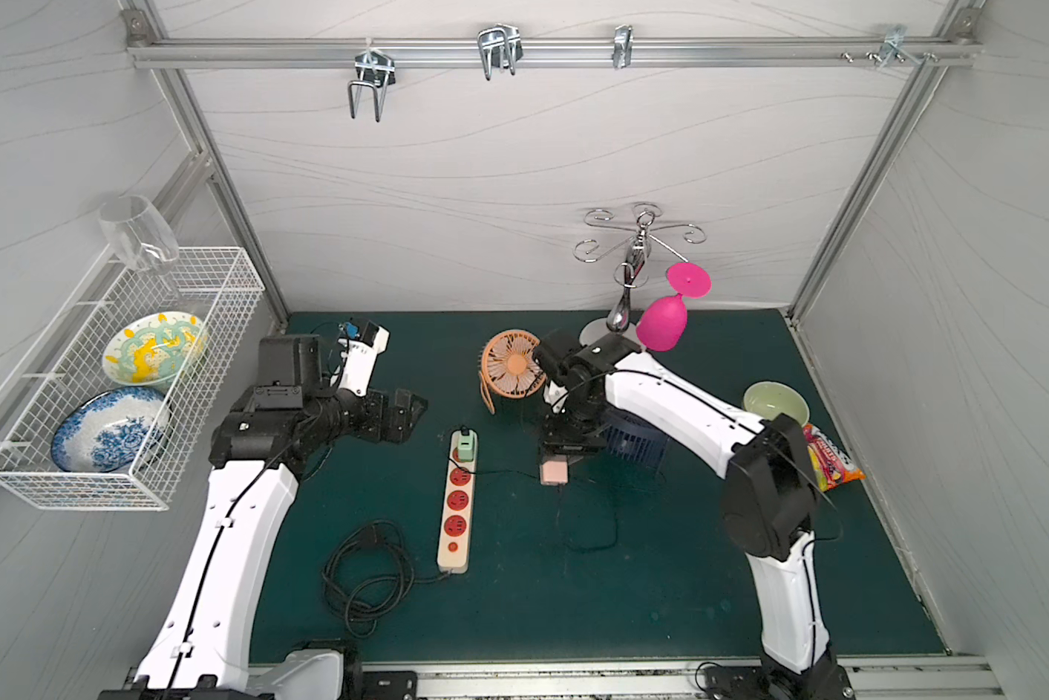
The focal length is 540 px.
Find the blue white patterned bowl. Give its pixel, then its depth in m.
(112, 429), 0.644 m
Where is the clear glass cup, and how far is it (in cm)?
(129, 221), 64.7 cm
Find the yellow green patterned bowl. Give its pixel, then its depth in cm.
(157, 350), 72.4 cm
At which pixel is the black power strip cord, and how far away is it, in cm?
(387, 575), 84.0 cm
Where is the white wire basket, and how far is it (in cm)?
(114, 403), 64.2 cm
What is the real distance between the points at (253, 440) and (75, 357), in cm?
32.7
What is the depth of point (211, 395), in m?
0.682
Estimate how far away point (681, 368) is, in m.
1.144
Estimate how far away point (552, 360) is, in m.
0.758
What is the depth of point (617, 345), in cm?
68.3
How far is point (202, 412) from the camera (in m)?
0.663
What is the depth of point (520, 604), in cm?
84.1
